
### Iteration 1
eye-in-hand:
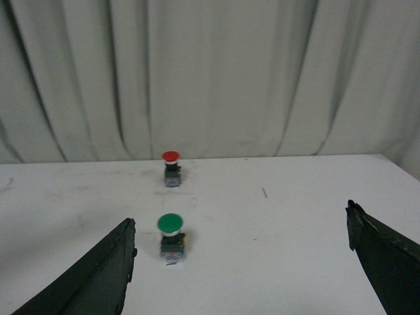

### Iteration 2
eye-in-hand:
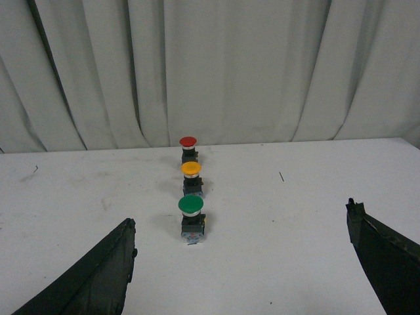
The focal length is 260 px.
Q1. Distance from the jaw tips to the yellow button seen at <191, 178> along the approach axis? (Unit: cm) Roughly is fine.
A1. 33 centimetres.

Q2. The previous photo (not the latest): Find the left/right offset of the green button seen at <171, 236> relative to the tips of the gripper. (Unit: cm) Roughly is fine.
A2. Left 7 centimetres.

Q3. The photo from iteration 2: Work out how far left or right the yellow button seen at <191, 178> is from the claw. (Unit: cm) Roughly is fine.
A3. Left 4 centimetres.

